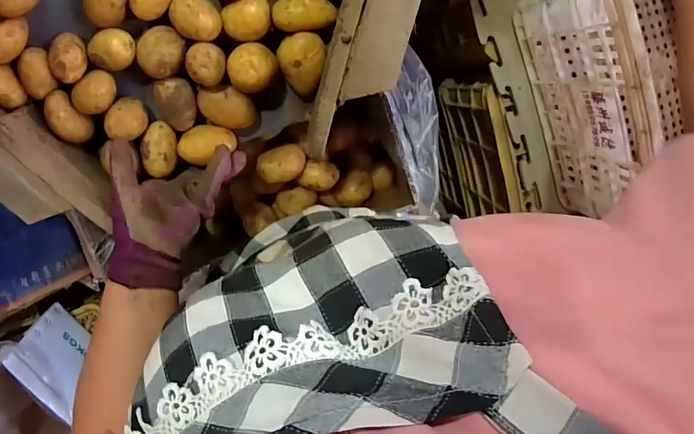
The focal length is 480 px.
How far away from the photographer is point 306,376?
0.210m

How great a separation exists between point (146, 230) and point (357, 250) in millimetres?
211

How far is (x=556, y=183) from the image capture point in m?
0.711

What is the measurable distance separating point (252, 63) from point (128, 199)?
164mm

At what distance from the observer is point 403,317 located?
225 millimetres

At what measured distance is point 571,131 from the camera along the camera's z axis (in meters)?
0.615

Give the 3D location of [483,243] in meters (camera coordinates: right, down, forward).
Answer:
(0.077, 0.015, 0.258)

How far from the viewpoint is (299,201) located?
0.603 meters

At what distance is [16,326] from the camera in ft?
3.513

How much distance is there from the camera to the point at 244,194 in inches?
23.97

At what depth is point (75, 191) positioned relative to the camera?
14.90 inches

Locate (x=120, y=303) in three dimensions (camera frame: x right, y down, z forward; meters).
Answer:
(-0.189, 0.074, 0.361)

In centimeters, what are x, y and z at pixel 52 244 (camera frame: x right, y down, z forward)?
(-63.6, 6.7, 88.4)

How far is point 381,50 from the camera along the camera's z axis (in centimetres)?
35.0

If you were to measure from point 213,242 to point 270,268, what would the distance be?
41.1 cm
